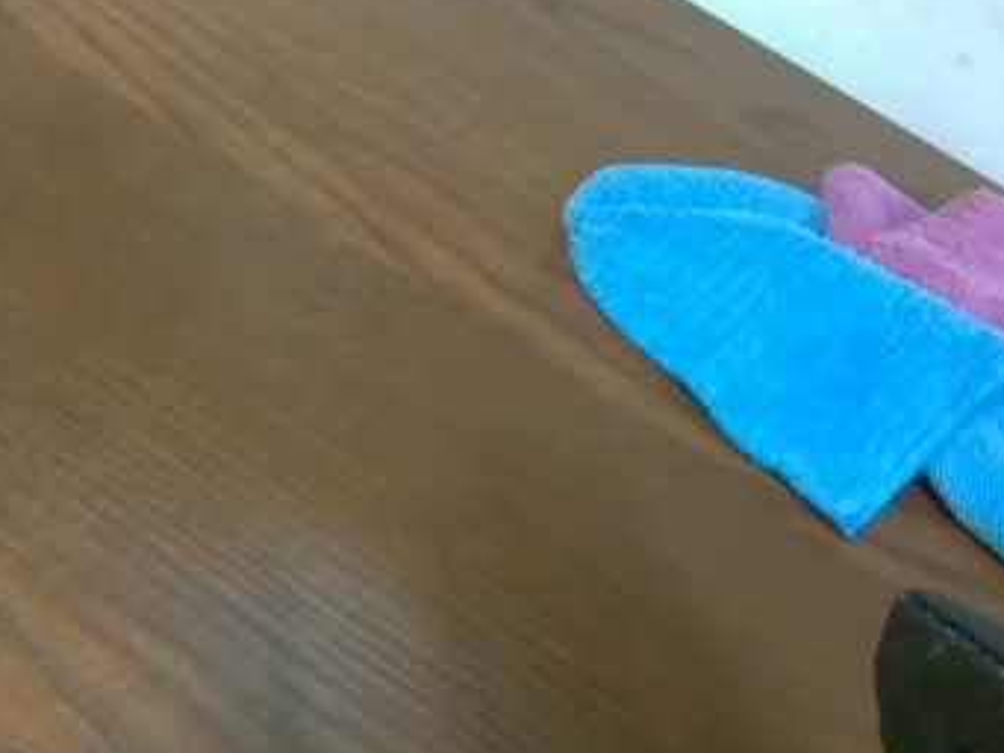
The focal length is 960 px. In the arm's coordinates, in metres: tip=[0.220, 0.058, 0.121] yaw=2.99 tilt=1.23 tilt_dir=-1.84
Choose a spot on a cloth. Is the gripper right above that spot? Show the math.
Cloth: pixel (858, 383)
Going straight down, the gripper lands: below the image
Gap right in the image ≈ 0.207 m
Gap up in the image ≈ 0.182 m
Image right, in the arm's axes = (cos(yaw), sin(yaw)) = (cos(2.99), sin(2.99)) = (-0.989, 0.151)
Image up, in the arm's axes = (-sin(yaw), cos(yaw)) = (-0.151, -0.989)
Move = gap right × image right + gap up × image up = 0.207 × (-0.989, 0.151) + 0.182 × (-0.151, -0.989) = (-0.232, -0.149) m
New position = tip + move = (0.220, 0.058) + (-0.232, -0.149) = (-0.012, -0.091) m
Distance to move = √((-0.232)² + (-0.149)²) = 0.276 m
Lined up (within 0.02 m)? 0.276 ≥ 0.02, so no
